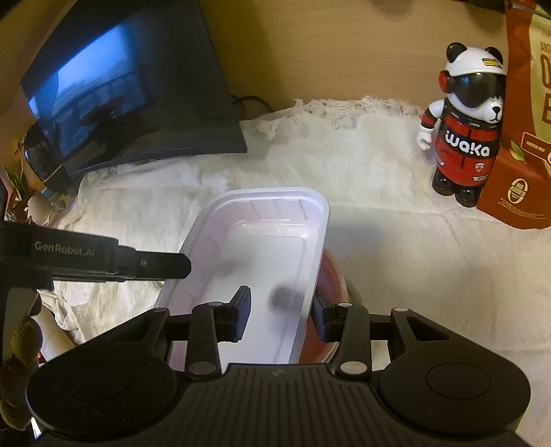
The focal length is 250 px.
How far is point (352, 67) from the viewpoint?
13.52 inches

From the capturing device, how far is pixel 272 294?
0.164m

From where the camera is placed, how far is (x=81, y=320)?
0.355 m

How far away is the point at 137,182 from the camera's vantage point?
1.629ft

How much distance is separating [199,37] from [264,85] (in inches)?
7.43

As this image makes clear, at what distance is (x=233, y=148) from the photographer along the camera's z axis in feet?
1.319

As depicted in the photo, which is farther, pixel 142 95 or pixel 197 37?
pixel 142 95

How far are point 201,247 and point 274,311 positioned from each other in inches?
2.91

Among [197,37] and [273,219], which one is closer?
[273,219]

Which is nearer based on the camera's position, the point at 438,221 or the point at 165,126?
the point at 438,221

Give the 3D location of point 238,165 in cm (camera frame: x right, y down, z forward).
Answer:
(-6.6, -10.6, 42.5)

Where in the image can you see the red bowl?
[331, 292]

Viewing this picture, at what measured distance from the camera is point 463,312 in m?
0.245

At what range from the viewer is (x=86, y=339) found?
0.339 m

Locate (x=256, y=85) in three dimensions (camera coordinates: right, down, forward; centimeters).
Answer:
(-4.2, -27.7, 44.0)

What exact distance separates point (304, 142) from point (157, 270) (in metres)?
0.347

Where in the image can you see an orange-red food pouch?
(523, 144)

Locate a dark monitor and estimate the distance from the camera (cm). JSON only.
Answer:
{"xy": [121, 89], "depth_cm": 36.0}

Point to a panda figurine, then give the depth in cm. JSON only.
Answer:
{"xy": [465, 137], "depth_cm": 24.3}

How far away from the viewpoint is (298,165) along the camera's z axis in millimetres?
418

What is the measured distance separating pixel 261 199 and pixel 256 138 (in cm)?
27.2
